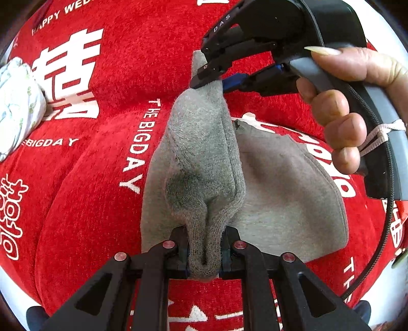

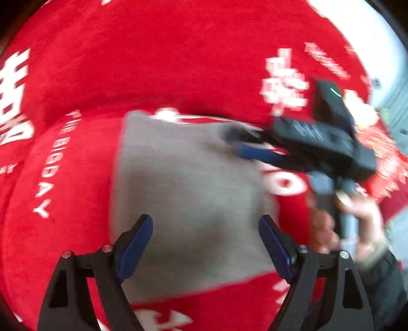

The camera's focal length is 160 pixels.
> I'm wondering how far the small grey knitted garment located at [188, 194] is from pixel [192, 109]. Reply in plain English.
Close to 24.2 cm.
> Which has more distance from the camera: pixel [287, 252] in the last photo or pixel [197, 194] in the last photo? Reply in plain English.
It's pixel [197, 194] in the last photo.
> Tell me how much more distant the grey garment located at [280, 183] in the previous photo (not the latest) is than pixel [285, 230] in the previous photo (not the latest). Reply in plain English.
The grey garment located at [280, 183] in the previous photo (not the latest) is 4.7 cm farther back.
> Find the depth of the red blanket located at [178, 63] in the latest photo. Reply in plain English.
I'd estimate 25.5 cm.
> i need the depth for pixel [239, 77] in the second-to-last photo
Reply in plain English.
Close to 15.3 cm.
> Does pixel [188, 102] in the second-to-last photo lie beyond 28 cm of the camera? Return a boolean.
false
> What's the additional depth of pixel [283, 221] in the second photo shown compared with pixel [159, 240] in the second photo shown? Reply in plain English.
Roughly 6.9 cm farther from the camera.
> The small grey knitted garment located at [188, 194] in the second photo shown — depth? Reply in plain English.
I'd estimate 20.4 cm.
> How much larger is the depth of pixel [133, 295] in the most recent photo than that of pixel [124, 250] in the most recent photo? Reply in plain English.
My estimate is 4.5 cm.
